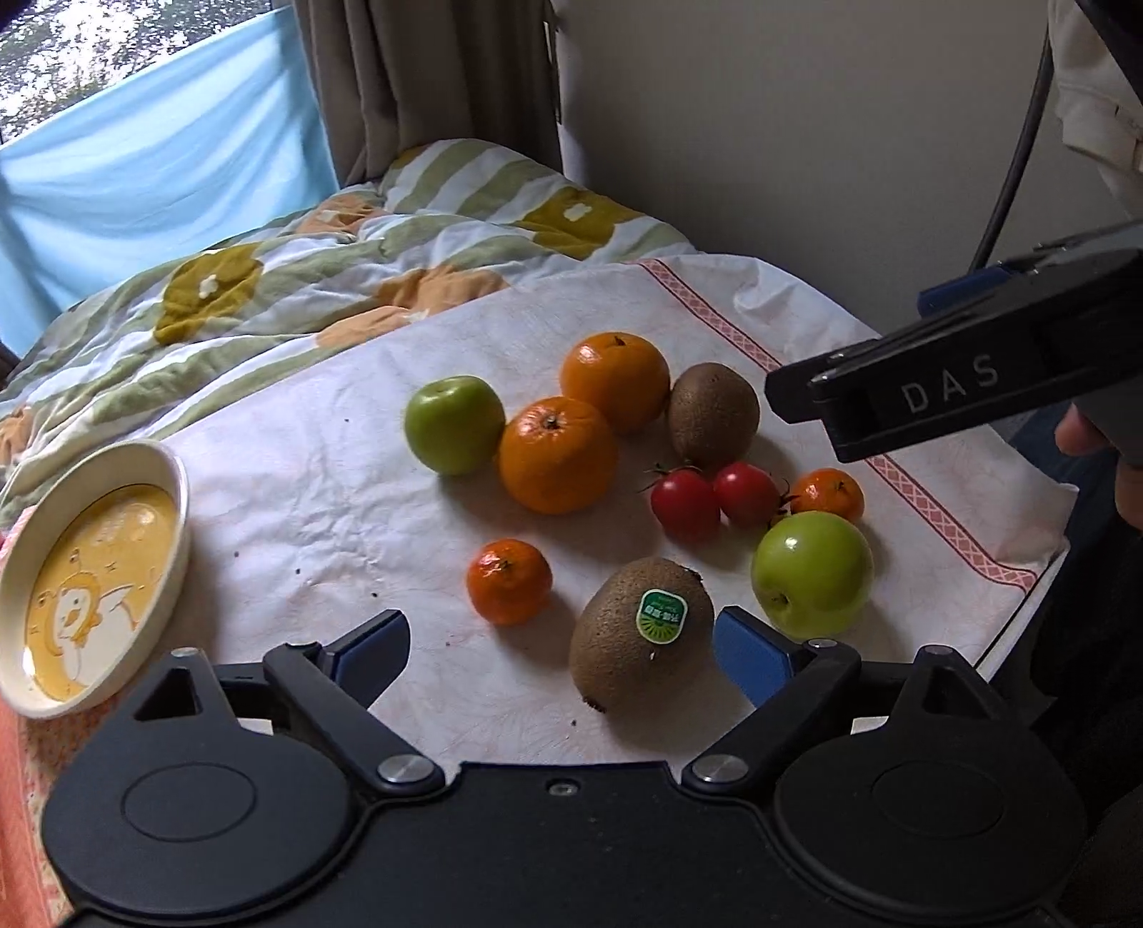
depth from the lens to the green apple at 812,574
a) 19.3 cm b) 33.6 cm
a
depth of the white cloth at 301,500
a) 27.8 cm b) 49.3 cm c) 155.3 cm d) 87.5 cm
a
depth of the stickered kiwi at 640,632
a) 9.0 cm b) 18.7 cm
b
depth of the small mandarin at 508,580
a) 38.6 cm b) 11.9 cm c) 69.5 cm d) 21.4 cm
d
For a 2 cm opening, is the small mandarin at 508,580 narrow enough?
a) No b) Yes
a
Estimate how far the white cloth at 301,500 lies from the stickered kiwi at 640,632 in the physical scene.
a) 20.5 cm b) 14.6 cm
a
